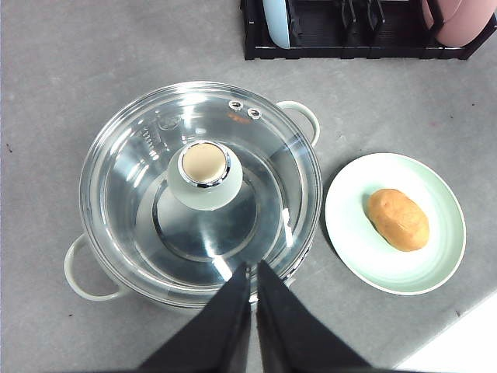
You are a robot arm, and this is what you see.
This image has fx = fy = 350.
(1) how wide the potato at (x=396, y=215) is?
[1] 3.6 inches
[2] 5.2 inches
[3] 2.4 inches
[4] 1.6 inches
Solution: [3] 2.4 inches
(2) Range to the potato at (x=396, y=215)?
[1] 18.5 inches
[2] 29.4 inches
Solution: [1] 18.5 inches
